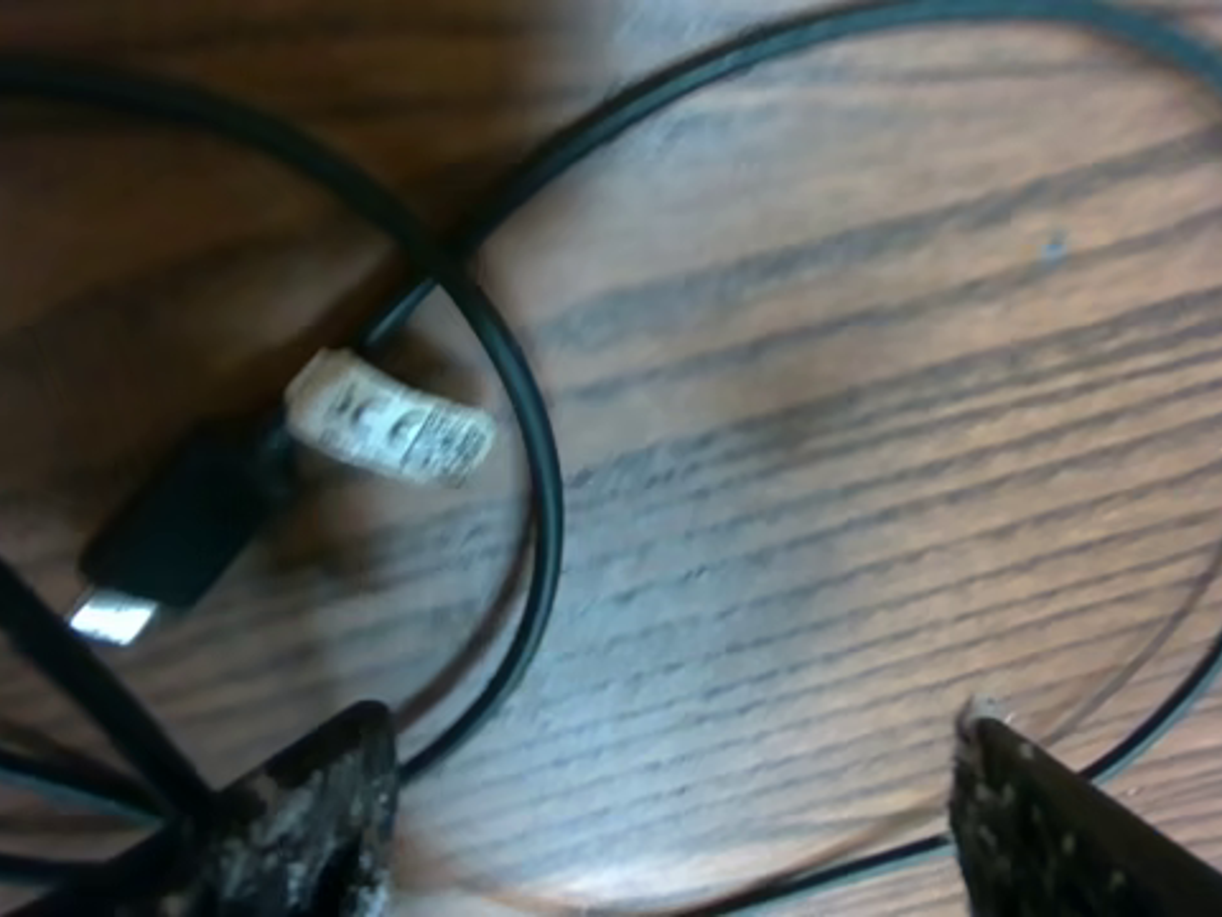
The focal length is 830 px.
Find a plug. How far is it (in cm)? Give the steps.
Position in the image: (166, 546)
Endpoints: (143, 490), (225, 567)
Size in the image = sqrt((225 - 143)^2 + (567 - 490)^2) = 112 px
True size: about 1.2 cm
Depth = focal length * true size / size in the image = 830 * 1.2 / 112 = 8.9 cm
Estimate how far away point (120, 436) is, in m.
0.091
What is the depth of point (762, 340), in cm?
10.4
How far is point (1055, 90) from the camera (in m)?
0.097
